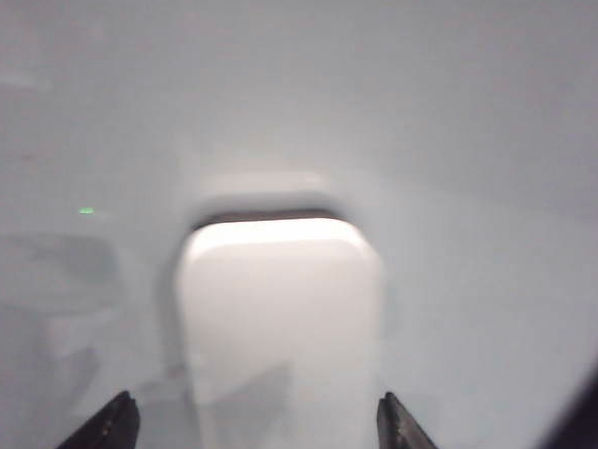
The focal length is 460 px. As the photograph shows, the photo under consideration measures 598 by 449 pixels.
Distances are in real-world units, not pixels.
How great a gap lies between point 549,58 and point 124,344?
6.61 inches

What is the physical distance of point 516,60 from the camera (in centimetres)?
13.9

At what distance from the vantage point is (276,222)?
149 mm

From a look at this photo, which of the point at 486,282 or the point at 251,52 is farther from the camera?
the point at 486,282

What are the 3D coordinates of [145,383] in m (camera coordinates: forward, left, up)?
(0.174, 0.057, -0.059)

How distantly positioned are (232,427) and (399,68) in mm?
143

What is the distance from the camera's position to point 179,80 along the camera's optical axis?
12.9 centimetres

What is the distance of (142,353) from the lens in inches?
6.61

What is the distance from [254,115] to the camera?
0.135 metres

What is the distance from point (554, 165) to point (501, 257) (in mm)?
37

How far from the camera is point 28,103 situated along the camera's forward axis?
128mm

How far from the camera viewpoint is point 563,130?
0.152 metres

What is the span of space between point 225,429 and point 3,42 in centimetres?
14.8

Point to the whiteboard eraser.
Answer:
[279,313]

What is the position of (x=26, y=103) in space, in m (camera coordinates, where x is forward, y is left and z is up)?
(0.128, 0.074, 0.033)

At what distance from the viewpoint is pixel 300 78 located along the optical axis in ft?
0.433
